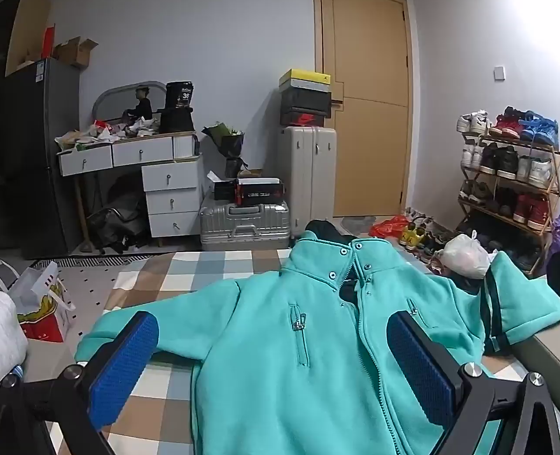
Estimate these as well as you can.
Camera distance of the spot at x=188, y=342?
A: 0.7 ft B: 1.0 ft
B: 1.0 ft
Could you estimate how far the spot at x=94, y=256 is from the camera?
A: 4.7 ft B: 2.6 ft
A: 4.7 ft
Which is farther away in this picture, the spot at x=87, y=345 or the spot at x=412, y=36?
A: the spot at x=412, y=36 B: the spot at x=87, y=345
A: the spot at x=412, y=36
